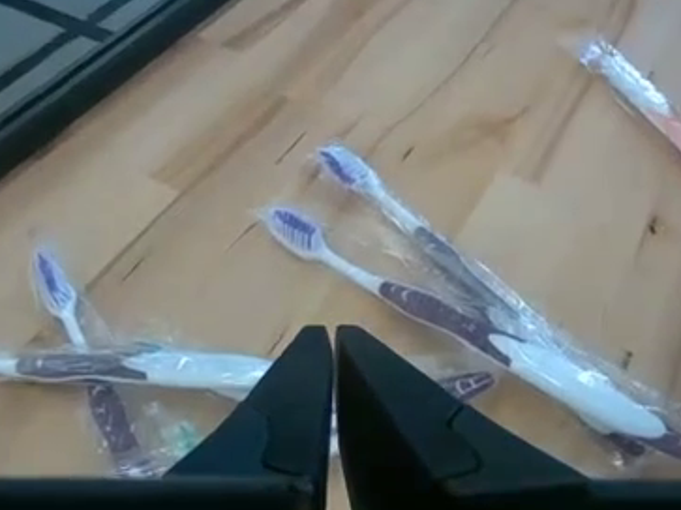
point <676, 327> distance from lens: 25.4 cm.
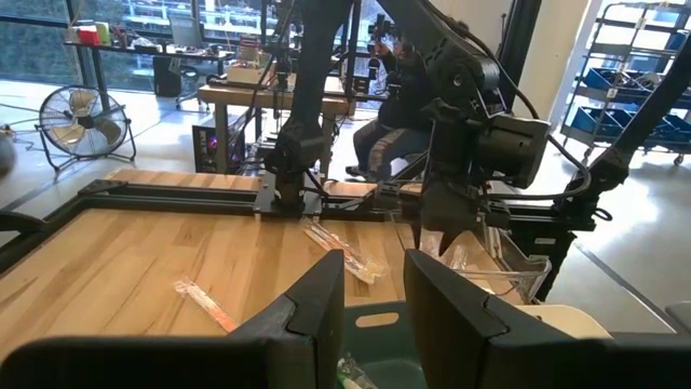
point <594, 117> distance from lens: 391.7 cm.
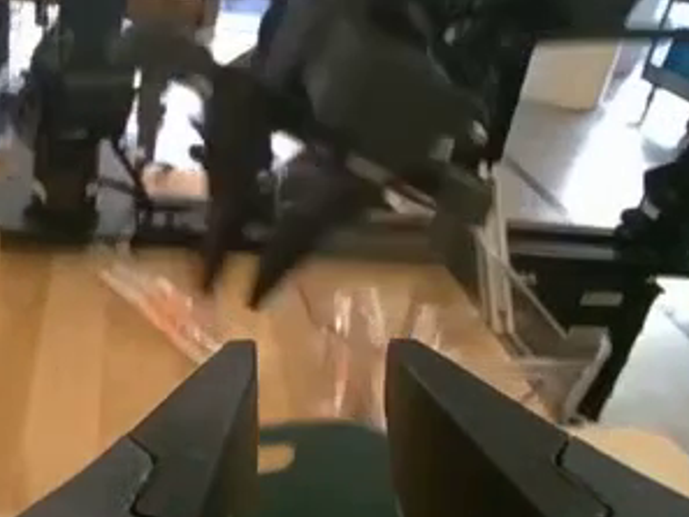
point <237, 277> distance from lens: 64.1 cm.
